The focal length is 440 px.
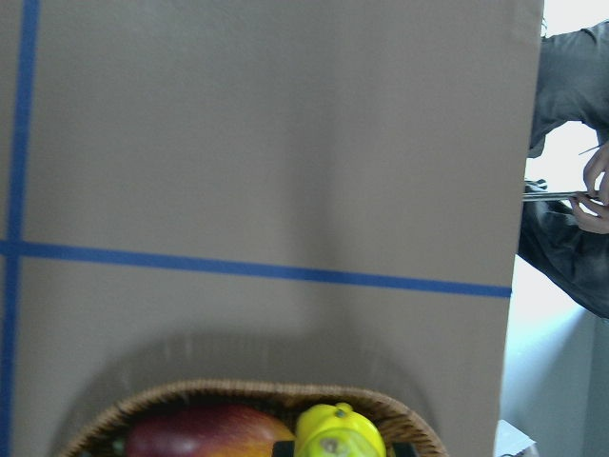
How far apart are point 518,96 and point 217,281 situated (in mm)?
307

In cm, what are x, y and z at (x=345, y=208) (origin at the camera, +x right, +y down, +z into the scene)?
(3.4, -1.5, 36.1)

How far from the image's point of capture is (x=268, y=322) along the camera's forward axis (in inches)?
13.93

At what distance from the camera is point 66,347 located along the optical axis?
32.3 cm

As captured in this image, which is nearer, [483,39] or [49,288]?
[49,288]

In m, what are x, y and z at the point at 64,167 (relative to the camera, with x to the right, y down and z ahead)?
(-0.173, -0.043, 0.315)

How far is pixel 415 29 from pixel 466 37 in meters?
0.048

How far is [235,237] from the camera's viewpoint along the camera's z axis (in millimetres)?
343

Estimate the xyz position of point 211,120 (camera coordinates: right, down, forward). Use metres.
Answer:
(-0.071, -0.081, 0.334)

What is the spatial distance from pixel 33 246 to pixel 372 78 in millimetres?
287

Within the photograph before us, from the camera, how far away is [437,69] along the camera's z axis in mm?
371

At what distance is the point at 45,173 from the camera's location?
1.026 feet

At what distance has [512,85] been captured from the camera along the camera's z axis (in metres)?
0.389

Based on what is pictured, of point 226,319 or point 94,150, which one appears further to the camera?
point 226,319

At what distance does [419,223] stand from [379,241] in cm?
3.9

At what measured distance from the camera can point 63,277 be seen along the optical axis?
0.320 m

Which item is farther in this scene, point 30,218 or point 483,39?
point 483,39

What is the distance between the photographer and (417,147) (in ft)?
1.218

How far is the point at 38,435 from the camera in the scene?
0.322 metres

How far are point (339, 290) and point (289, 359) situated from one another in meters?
0.069

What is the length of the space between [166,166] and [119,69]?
0.077 metres
